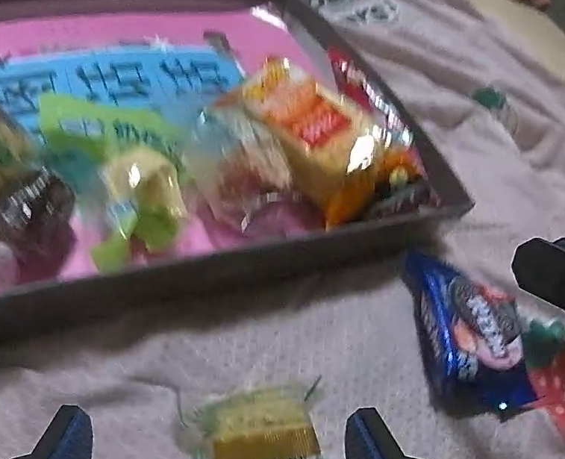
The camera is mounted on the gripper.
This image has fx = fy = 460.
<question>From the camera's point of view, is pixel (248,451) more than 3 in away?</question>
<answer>yep</answer>
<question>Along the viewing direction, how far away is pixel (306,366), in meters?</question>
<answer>Pixel (306,366) sits about 0.176 m away.</answer>
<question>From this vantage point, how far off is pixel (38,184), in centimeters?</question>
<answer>Its depth is about 14.7 cm.</answer>
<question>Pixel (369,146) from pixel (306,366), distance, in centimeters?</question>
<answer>About 9.8 cm.</answer>
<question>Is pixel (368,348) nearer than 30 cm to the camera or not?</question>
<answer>yep</answer>
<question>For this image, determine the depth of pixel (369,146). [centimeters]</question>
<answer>Looks like 19.9 cm.</answer>
